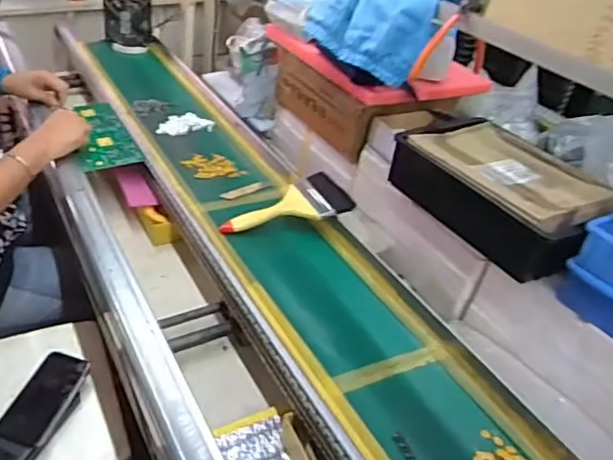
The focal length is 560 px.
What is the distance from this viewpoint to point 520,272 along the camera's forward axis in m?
0.783

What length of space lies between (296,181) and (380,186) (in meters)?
0.142

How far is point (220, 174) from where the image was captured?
3.303 feet

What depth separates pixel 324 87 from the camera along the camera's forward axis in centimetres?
104.8

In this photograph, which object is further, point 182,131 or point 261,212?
point 182,131

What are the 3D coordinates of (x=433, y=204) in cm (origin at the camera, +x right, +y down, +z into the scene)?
(18.8, -3.9, 87.6)

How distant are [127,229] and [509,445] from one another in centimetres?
70.4

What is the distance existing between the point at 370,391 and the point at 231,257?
279mm

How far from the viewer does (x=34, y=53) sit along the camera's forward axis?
1.630 m

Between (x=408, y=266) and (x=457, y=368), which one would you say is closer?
(x=457, y=368)

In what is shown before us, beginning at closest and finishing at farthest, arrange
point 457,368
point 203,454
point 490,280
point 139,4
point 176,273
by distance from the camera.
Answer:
point 203,454 < point 457,368 < point 490,280 < point 176,273 < point 139,4

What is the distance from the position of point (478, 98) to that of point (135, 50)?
86.5 centimetres

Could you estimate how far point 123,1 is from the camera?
1.354 metres

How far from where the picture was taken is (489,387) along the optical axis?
0.706 meters

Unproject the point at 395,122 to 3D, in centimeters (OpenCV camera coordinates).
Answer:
(15.3, -18.9, 100.7)

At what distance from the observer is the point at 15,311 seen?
3.164 ft

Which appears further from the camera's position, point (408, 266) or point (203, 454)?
point (408, 266)

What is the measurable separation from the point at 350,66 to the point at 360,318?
404mm

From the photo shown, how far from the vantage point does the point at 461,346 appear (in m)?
0.740

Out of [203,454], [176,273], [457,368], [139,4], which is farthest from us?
[139,4]

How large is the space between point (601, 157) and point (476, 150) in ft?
0.784

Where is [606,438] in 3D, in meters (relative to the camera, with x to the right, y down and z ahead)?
(0.356, 0.250, 0.738)

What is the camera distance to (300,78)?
1112mm
